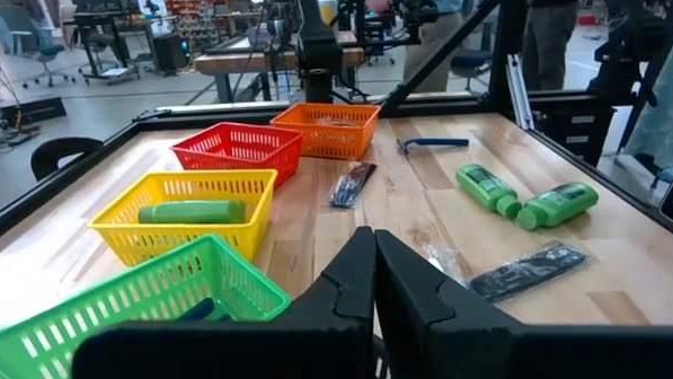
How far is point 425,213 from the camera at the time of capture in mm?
485

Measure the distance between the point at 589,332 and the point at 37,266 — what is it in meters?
0.551

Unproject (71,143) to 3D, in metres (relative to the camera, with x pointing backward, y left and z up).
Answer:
(-0.685, 0.498, 0.086)

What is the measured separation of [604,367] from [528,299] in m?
0.343

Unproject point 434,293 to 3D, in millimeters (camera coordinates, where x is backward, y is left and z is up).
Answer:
(-66, -18, -19)

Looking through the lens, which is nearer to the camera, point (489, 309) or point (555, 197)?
point (489, 309)

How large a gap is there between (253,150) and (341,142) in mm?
160

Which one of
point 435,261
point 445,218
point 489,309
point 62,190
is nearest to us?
point 489,309

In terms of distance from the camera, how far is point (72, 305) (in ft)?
0.916

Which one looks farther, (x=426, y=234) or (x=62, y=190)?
(x=62, y=190)

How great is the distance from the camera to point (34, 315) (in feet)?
0.867

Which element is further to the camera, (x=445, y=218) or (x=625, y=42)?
(x=625, y=42)

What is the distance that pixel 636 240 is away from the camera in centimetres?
39.8

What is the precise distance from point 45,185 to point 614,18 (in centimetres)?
119.4

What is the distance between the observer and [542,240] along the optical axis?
41.5 centimetres

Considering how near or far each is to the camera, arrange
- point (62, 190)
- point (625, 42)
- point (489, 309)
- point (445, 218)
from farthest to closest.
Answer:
point (625, 42) > point (62, 190) > point (445, 218) > point (489, 309)

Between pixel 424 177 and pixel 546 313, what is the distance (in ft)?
0.982

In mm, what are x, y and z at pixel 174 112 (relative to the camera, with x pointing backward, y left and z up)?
(-963, 427, 203)

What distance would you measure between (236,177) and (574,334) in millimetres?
485

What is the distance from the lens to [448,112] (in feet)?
2.875

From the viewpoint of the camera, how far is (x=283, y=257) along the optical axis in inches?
16.47

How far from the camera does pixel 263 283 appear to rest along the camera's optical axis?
0.278 m

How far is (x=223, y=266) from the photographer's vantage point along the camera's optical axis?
336 mm
